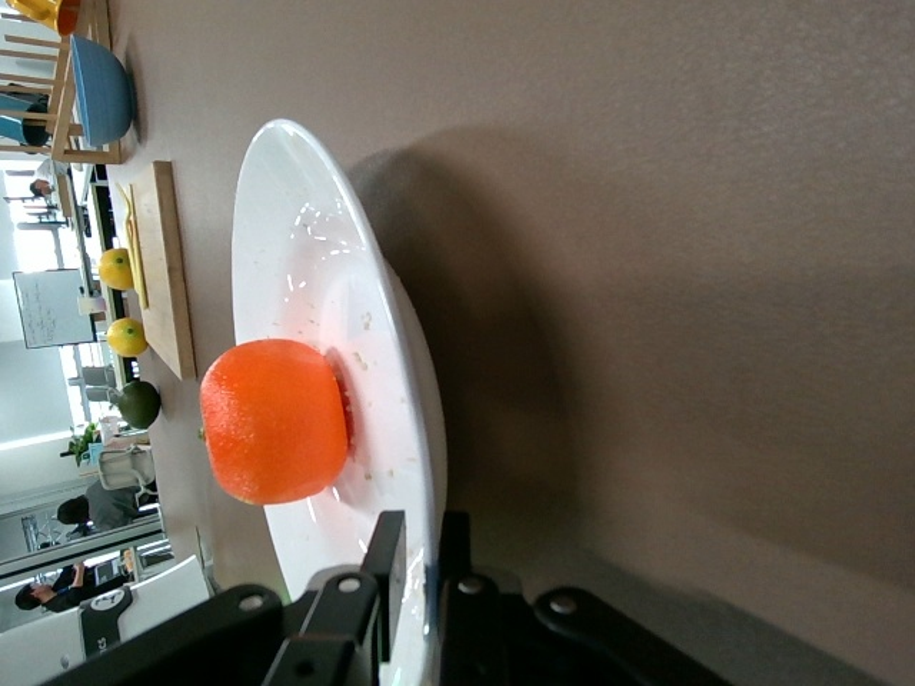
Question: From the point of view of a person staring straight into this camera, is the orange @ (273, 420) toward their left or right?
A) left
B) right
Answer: B) right

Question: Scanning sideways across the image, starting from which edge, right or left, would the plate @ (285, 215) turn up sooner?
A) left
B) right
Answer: A) left

